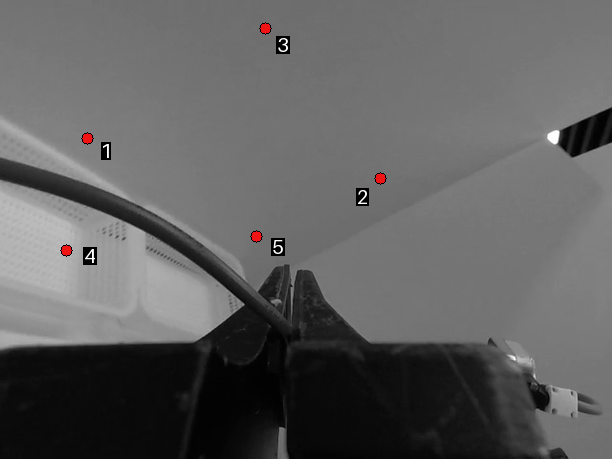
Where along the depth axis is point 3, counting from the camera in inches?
21.7 in
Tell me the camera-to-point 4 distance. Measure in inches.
25.9 in
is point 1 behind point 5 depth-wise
no
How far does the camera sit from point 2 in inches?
34.7 in
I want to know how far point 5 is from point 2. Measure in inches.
13.4 in
